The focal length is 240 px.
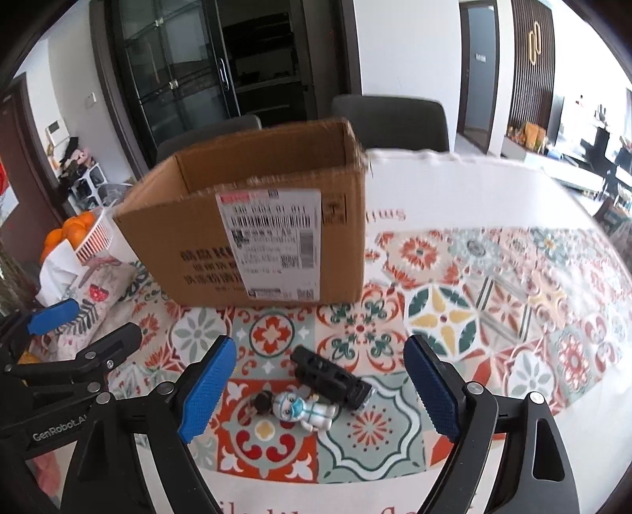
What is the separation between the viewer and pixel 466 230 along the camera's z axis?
321 mm

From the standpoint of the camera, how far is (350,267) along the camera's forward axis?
8.33 inches

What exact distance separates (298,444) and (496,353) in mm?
217

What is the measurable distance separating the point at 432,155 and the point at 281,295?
0.503 meters

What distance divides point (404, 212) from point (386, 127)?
1.451 ft

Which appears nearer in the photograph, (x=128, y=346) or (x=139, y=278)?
(x=128, y=346)

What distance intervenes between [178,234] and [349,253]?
5.83 inches

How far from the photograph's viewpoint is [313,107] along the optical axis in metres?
1.317

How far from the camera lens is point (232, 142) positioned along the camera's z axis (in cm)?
25.7

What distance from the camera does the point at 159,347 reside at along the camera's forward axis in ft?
0.801

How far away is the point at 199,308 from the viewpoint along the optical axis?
0.279 metres

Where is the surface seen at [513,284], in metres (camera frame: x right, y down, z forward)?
(0.257, 0.016, 0.248)

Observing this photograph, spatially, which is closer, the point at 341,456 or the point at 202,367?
the point at 202,367

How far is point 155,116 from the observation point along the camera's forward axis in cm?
109.3

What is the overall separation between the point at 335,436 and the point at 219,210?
0.207 m

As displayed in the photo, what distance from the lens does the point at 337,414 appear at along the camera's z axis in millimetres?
189

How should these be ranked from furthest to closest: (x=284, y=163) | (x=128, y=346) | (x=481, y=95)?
(x=481, y=95)
(x=284, y=163)
(x=128, y=346)

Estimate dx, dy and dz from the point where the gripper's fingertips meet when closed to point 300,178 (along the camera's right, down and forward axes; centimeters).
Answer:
(-1.4, -9.7, 2.0)

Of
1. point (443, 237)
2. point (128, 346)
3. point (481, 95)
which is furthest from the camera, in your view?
point (481, 95)

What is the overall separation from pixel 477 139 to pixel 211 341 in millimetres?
3825

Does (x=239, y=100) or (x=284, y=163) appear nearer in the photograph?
(x=284, y=163)

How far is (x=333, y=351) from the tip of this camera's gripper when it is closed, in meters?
0.109

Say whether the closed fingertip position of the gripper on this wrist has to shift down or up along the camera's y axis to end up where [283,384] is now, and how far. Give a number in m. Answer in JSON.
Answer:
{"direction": "down", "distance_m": 0.070}

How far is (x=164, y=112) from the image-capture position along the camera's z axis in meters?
1.089

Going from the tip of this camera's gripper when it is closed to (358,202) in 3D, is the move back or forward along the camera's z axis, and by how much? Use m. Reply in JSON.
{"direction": "forward", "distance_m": 0.033}

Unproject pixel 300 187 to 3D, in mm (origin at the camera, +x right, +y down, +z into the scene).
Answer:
(-13, -56, 154)

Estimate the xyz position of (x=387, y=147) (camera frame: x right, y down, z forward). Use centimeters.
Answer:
(20.8, -38.0, 65.4)
